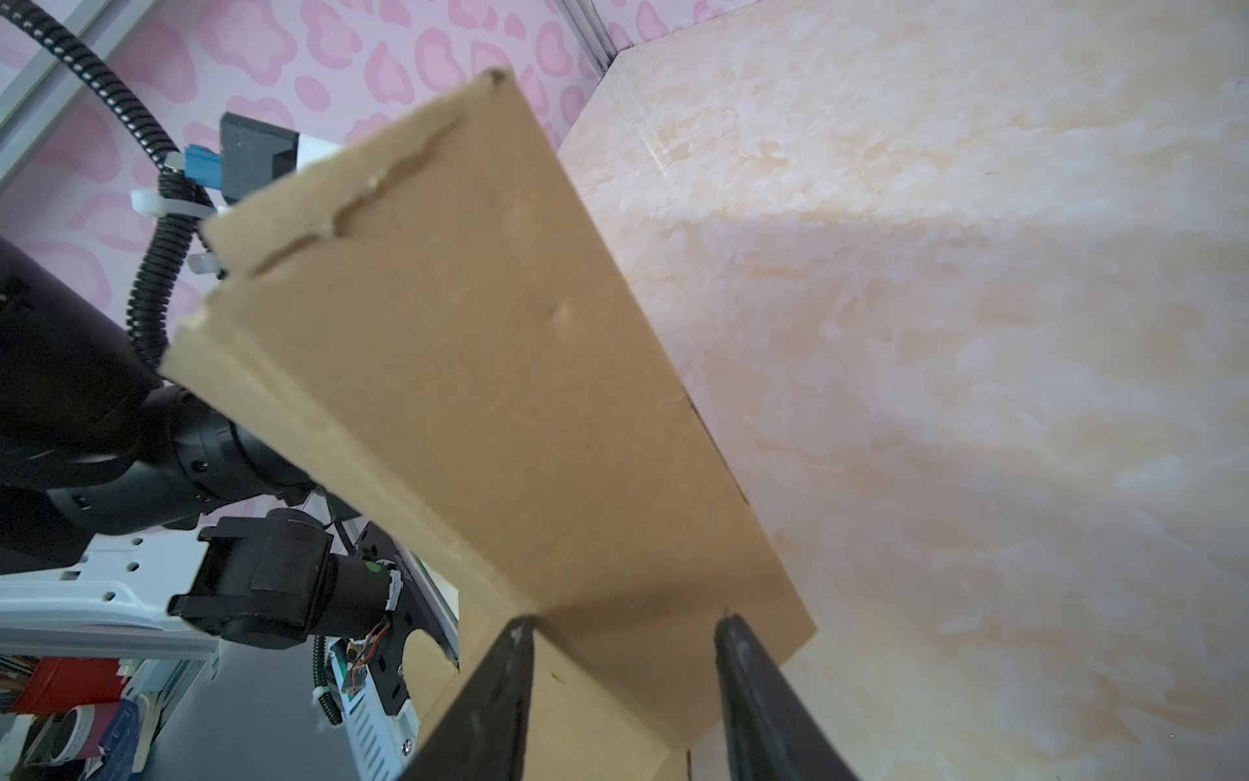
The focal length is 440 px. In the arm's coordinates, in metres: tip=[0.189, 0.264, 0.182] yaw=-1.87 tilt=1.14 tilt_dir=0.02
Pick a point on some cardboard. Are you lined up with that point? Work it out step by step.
Cardboard: pixel (423, 337)
Where the gripper would land, going straight down: (648, 645)
Error right in the image ≈ 0.006 m, after correcting for the viewing angle (in raw pixels, the point is left of the landing spot)
Error up in the image ≈ 0.033 m
Image right, in the arm's axes = (cos(yaw), sin(yaw)) = (cos(-1.87), sin(-1.87)) = (-0.295, -0.956)
Image up, in the arm's axes = (-sin(yaw), cos(yaw)) = (0.956, -0.295)
Move = error right * image right + error up * image up = 0.006 * (-0.295, -0.956) + 0.033 * (0.956, -0.295) = (0.030, -0.015) m
New position = tip + move = (0.189, 0.264) + (0.030, -0.015) = (0.219, 0.249) m
Length of the move = sqrt(0.030^2 + (-0.015)^2) = 0.034 m
Lined up (within 0.02 m)? 0.034 >= 0.02, so no
